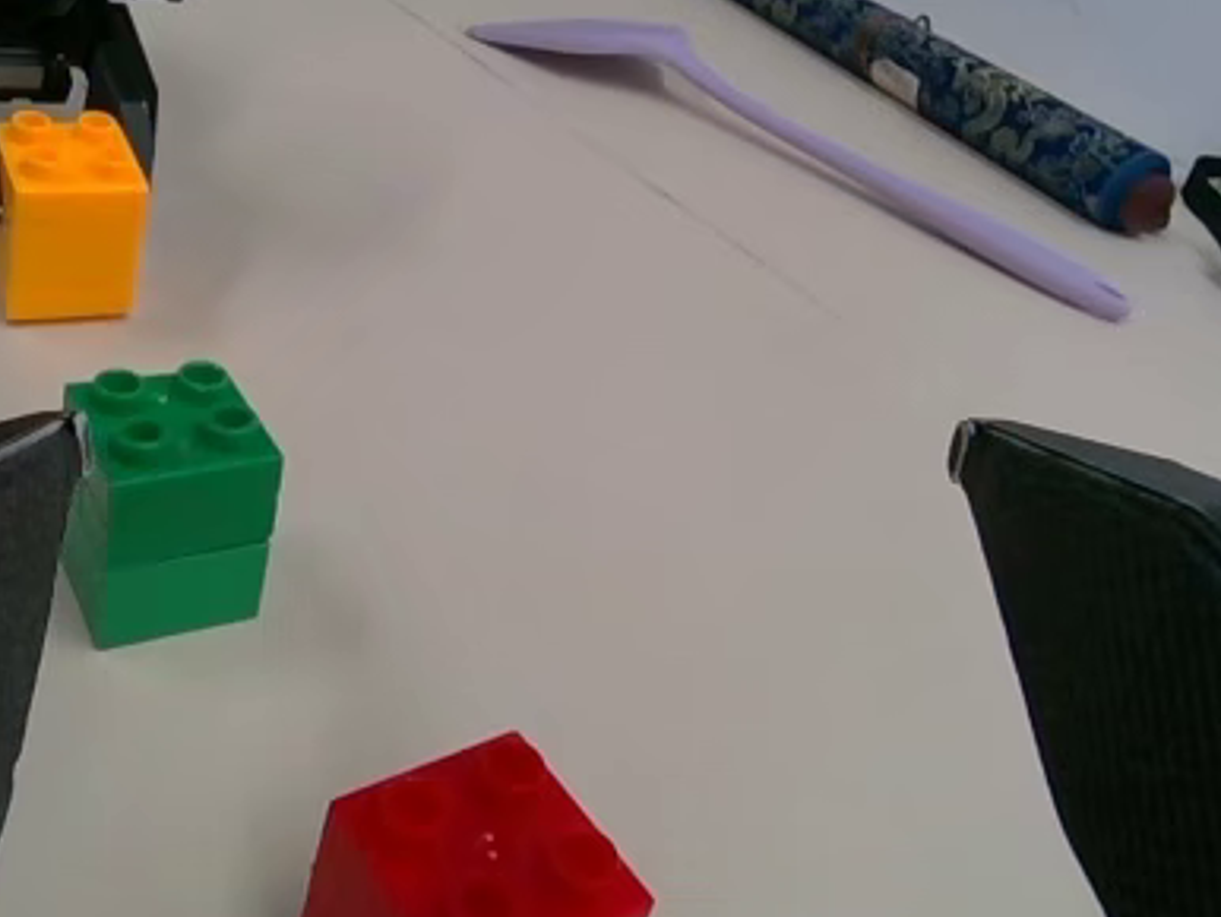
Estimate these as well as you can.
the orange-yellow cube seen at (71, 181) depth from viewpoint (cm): 28.7
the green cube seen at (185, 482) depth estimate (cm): 21.1
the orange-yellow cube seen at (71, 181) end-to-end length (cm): 4.6
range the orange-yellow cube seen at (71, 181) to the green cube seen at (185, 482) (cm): 10.7
